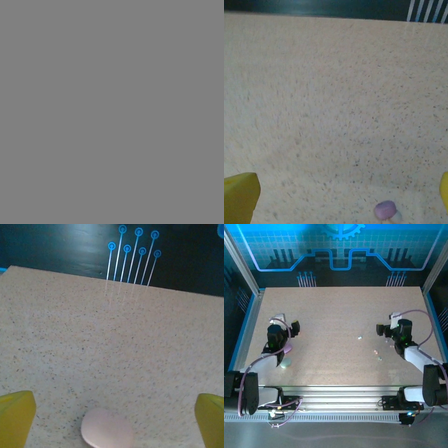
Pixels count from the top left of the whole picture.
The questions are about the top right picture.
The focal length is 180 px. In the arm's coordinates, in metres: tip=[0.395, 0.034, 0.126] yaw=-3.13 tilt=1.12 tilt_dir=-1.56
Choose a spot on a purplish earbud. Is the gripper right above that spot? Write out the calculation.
Purplish earbud: pixel (385, 210)
Where the gripper would land: (349, 217)
Offset right in the image ≈ 0.036 m
Offset up in the image ≈ 0.005 m
Image right, in the arm's axes = (cos(yaw), sin(yaw)) = (cos(-3.13), sin(-3.13)) = (-1.000, -0.012)
Image up, in the arm's axes = (-sin(yaw), cos(yaw)) = (0.012, -1.000)
Move = offset right × image right + offset up × image up = 0.036 × (-1.000, -0.012) + 0.005 × (0.012, -1.000) = (-0.036, -0.005) m
New position = tip + move = (0.395, 0.034) + (-0.036, -0.005) = (0.359, 0.029) m
Distance to move = √((-0.036)² + (-0.005)²) = 0.036 m
Lined up (within 0.02 m)? 0.036 ≥ 0.02, so no
